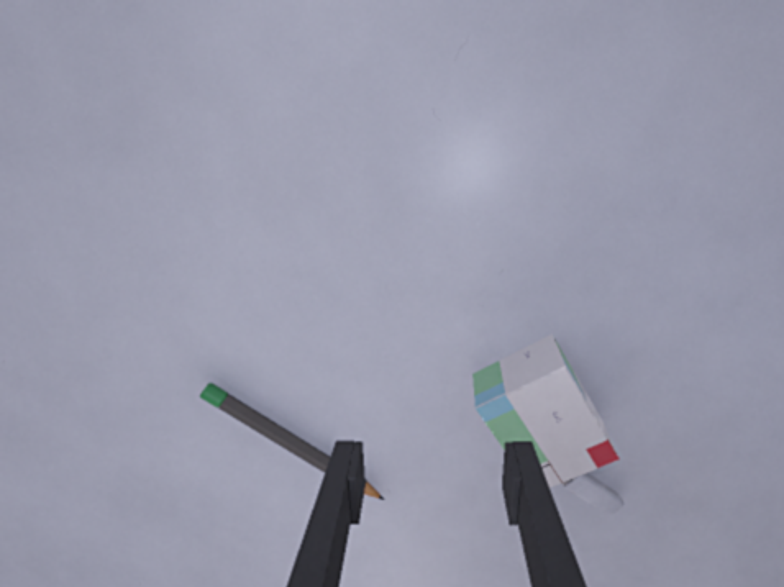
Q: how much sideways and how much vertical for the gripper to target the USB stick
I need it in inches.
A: right by 3.8 inches, then down by 4.7 inches
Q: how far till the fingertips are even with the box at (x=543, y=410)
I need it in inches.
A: 3.6 inches
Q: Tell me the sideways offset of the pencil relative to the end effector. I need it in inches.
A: left by 3.5 inches
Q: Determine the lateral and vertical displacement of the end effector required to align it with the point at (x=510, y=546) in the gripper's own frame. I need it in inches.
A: right by 2.1 inches, then down by 6.9 inches
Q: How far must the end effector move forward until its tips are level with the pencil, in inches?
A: 4.8 inches
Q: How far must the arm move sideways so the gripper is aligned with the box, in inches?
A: right by 2.1 inches
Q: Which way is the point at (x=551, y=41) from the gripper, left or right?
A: right
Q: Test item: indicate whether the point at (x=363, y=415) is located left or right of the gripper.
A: left
